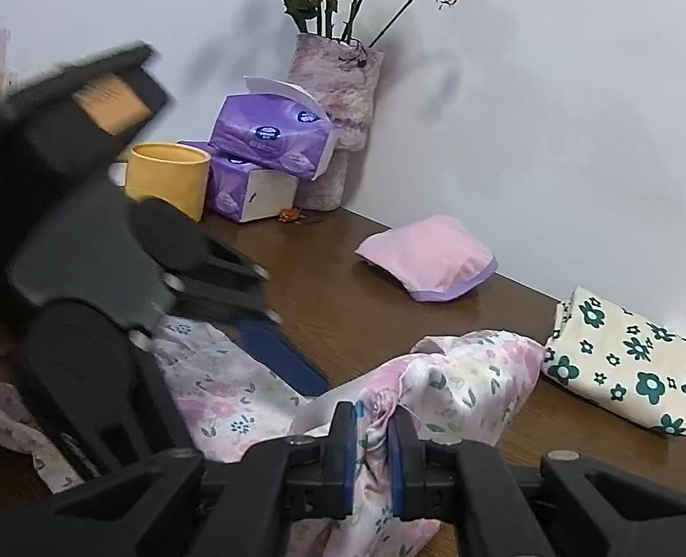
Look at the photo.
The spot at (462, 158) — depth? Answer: About 28.4 inches
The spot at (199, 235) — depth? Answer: About 9.7 inches
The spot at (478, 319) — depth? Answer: About 21.5 inches
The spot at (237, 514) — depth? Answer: About 2.7 inches
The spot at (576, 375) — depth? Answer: About 16.8 inches
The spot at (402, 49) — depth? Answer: About 28.9 inches
